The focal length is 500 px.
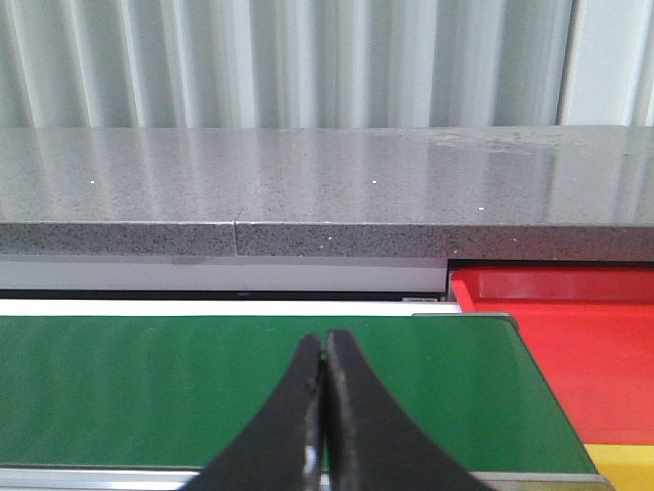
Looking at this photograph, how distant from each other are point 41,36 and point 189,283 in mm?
692

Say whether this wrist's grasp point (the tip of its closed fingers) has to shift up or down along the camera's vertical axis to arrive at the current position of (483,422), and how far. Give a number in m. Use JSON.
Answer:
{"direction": "down", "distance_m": 0.073}

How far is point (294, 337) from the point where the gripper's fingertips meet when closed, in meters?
0.253

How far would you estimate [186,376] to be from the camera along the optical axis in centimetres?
32.5

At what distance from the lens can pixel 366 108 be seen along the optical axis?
3.201 feet

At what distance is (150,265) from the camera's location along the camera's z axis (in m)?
0.561

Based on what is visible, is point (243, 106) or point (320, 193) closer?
point (320, 193)

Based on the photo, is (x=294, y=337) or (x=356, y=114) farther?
(x=356, y=114)

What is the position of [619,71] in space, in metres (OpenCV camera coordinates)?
(0.536, -0.294, 0.919)

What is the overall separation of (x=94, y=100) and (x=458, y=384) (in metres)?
0.933

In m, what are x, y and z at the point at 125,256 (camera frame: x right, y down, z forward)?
(-0.218, 0.025, 0.556)

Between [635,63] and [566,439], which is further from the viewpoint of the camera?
[635,63]

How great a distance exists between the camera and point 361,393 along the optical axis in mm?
85

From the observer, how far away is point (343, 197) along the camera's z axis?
23.44 inches

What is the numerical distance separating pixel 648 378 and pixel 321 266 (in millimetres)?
312

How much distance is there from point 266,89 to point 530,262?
24.99 inches

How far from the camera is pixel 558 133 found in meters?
0.921

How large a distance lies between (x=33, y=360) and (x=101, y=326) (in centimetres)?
5.0

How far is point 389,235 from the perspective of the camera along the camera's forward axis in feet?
1.704

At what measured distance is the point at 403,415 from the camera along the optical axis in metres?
0.079

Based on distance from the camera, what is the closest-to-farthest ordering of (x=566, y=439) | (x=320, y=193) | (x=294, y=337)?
(x=566, y=439), (x=294, y=337), (x=320, y=193)

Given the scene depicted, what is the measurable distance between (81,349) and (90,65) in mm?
786

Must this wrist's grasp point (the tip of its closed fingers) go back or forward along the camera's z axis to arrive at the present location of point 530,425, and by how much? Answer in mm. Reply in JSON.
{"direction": "forward", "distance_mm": 163}

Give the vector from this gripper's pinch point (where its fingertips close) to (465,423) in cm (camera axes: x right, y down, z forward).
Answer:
(7.6, 7.4, 16.5)

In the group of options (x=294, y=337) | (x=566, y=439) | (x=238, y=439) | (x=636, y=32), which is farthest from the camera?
(x=636, y=32)

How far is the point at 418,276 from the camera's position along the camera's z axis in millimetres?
550

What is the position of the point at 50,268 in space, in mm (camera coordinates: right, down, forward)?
(-306, 39, 569)
